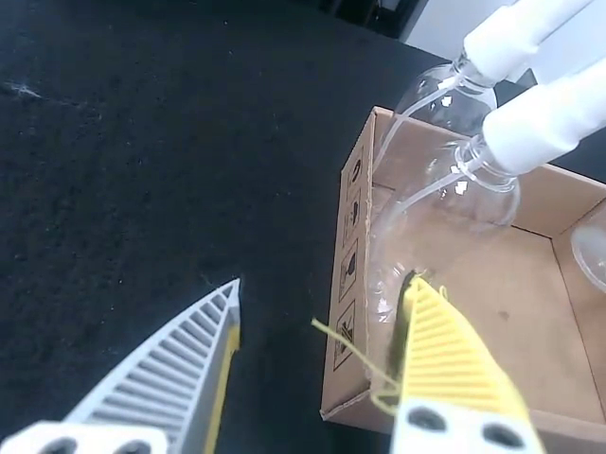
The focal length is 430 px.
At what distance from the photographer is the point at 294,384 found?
187 mm

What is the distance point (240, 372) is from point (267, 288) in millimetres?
43

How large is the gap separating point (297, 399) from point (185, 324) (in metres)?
0.097

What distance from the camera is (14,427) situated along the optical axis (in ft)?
0.496

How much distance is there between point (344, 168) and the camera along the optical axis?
0.895 ft

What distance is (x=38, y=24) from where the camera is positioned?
27.7 cm

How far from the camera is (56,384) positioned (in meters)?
0.162

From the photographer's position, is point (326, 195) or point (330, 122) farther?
point (330, 122)

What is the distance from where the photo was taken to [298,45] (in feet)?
1.144

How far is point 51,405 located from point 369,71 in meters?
0.314

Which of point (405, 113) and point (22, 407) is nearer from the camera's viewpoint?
point (22, 407)

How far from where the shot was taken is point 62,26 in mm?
282

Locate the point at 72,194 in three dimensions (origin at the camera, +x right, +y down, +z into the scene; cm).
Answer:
(-10.7, -1.3, 21.1)

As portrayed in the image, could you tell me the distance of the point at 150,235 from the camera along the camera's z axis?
0.210 m

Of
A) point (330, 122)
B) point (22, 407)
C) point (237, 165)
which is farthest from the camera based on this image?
point (330, 122)

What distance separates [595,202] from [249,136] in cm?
21.3

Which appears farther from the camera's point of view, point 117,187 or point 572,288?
point 572,288

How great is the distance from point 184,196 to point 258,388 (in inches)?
4.15

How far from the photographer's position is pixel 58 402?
0.159 metres

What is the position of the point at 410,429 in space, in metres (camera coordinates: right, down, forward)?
(0.020, 0.035, 0.073)

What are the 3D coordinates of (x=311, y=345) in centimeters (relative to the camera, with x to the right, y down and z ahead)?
(0.9, 5.8, 20.0)

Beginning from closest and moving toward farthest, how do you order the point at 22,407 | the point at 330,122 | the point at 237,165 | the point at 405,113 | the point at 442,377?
the point at 442,377 → the point at 22,407 → the point at 405,113 → the point at 237,165 → the point at 330,122

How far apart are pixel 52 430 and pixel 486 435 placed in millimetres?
72
